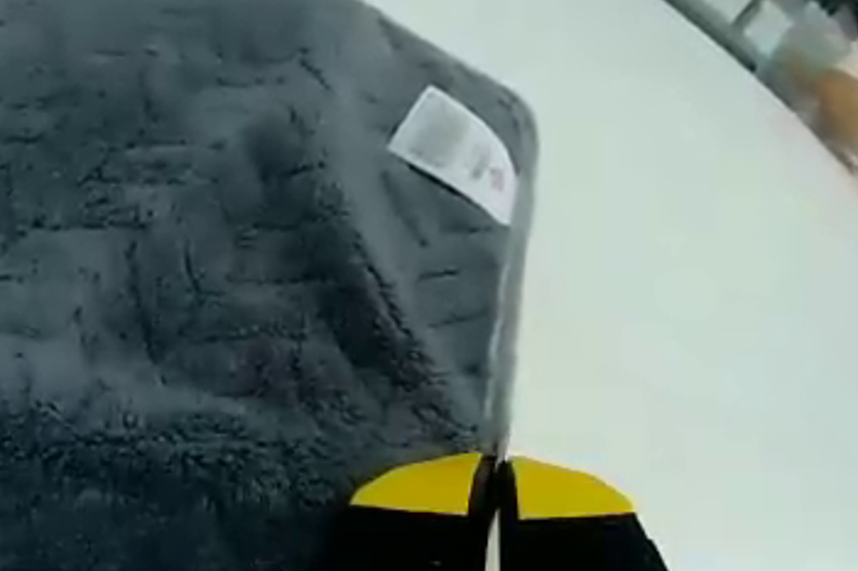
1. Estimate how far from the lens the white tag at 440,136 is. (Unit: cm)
18.8
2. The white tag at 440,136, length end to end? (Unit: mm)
49
